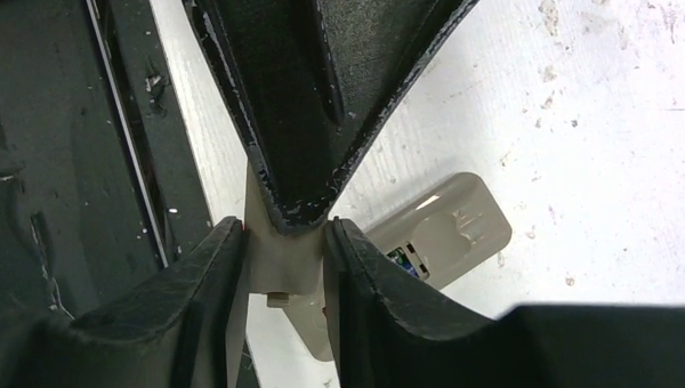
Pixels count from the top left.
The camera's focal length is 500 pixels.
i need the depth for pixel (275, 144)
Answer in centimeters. 11.2 centimeters
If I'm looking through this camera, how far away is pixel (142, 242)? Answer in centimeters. 27.8 centimeters
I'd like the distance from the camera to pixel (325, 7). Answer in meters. 0.096 meters
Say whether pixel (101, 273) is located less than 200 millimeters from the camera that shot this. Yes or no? no
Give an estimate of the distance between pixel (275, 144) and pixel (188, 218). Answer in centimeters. 18.8 centimeters
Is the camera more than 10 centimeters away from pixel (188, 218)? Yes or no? yes
